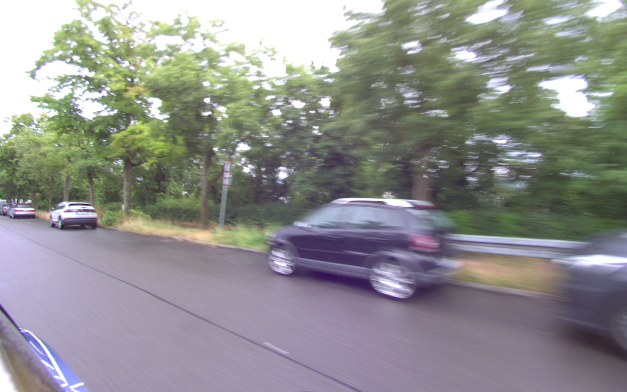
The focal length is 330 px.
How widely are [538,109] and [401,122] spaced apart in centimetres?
289

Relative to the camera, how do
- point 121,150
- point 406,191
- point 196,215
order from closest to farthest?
point 406,191 → point 121,150 → point 196,215

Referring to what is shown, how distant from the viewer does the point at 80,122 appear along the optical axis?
57.6ft

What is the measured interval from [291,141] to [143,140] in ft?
26.5

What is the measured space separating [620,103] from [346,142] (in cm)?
855

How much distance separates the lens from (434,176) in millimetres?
12772

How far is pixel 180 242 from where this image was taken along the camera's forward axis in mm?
12368

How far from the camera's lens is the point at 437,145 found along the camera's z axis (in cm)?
721

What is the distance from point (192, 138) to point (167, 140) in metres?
0.97

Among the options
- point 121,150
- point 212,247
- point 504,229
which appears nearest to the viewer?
point 504,229

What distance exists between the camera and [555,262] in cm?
540

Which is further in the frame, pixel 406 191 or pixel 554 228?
pixel 406 191

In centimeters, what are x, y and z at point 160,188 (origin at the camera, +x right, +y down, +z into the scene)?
(-1260, -54, 2781)

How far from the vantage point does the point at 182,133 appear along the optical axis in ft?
43.4

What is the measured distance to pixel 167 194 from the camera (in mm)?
27396

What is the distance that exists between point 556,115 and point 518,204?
21.4 feet

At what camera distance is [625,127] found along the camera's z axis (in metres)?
7.90

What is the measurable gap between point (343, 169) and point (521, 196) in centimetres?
634

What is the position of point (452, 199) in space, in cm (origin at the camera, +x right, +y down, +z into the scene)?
(597, 19, 1353)

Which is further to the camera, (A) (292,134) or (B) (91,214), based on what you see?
(B) (91,214)

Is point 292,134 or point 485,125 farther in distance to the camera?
point 292,134

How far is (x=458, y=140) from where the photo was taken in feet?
27.9

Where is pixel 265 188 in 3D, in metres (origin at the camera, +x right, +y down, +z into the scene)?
(-2.54, -0.34, 19.42)
